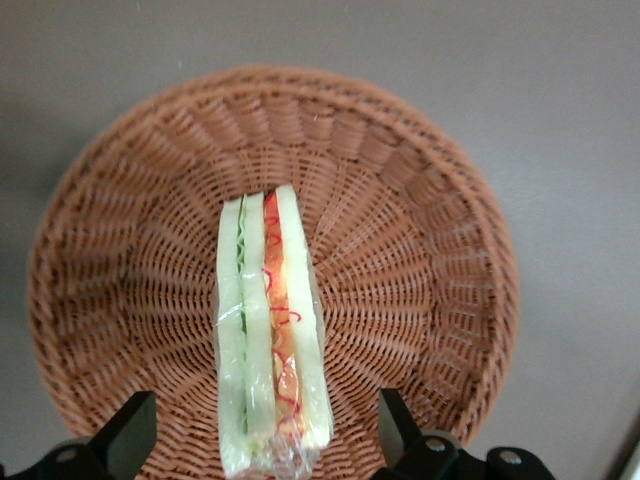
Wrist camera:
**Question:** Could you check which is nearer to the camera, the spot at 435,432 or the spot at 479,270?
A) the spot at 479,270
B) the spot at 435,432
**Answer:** B

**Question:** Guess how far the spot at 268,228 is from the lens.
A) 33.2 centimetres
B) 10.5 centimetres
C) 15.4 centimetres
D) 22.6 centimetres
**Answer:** D

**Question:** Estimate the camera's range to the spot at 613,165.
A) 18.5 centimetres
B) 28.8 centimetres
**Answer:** B

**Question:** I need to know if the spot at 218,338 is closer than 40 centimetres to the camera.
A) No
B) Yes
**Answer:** B

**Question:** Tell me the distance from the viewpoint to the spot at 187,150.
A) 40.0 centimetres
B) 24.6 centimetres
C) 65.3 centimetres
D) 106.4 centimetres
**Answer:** B

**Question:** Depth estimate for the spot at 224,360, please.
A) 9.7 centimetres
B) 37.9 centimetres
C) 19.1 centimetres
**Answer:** C

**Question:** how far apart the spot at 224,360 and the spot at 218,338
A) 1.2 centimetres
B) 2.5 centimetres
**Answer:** A

